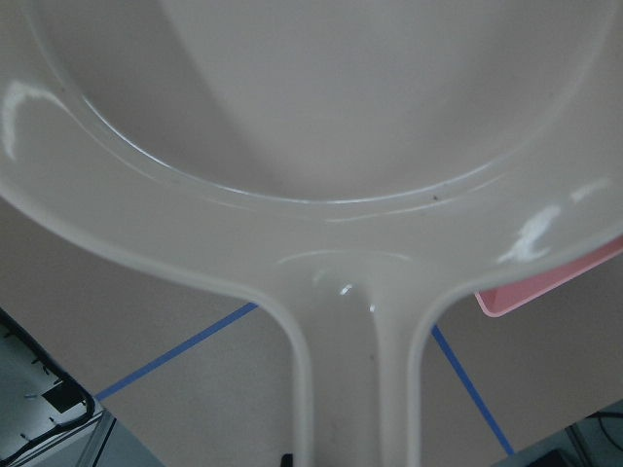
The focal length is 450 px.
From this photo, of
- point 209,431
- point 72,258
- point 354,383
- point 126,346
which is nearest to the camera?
point 354,383

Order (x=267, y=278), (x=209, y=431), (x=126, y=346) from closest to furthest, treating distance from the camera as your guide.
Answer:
(x=267, y=278), (x=126, y=346), (x=209, y=431)

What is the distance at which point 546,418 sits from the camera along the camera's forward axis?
60.2 cm

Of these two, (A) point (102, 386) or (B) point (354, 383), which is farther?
(A) point (102, 386)

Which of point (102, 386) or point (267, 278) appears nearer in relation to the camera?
point (267, 278)

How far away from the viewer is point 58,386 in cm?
130.8

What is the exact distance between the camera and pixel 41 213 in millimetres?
158

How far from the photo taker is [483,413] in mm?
579

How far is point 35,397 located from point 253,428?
1054 mm

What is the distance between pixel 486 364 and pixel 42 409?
1.303 m

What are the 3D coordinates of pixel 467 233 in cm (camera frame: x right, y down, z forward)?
(6.7, -0.1, 19.6)

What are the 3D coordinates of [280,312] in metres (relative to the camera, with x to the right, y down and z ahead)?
(-0.011, 0.028, 0.167)

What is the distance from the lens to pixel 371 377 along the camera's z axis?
15.9 cm

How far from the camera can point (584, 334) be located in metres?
0.567

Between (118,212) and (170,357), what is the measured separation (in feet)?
1.291

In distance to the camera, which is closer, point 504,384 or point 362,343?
point 362,343

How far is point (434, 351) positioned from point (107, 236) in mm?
470

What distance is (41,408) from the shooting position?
131.8cm

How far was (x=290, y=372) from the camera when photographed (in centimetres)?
55.3

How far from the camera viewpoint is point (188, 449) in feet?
1.889

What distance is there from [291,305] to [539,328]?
0.488m

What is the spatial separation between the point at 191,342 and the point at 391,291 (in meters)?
0.403

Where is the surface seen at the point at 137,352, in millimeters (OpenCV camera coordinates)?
(-204, 137, 530)
